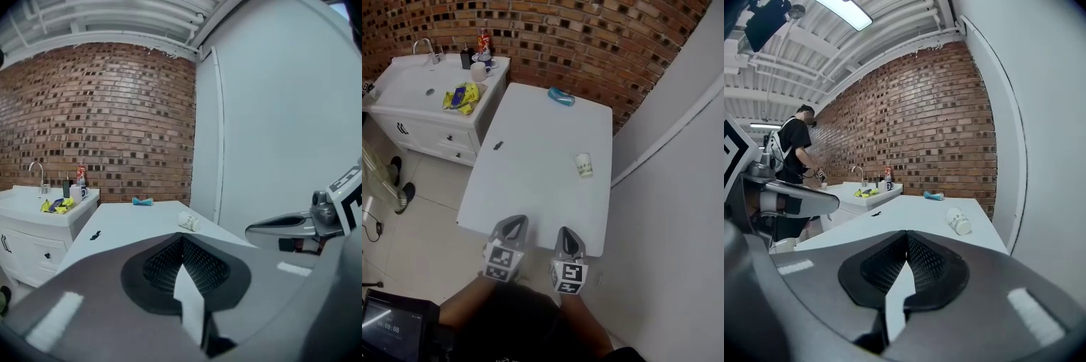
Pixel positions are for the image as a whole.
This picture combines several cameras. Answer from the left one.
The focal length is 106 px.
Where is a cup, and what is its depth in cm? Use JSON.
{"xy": [189, 222], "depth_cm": 43.3}
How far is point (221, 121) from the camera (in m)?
0.675
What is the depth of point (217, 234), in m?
0.398
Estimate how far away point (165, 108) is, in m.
0.890
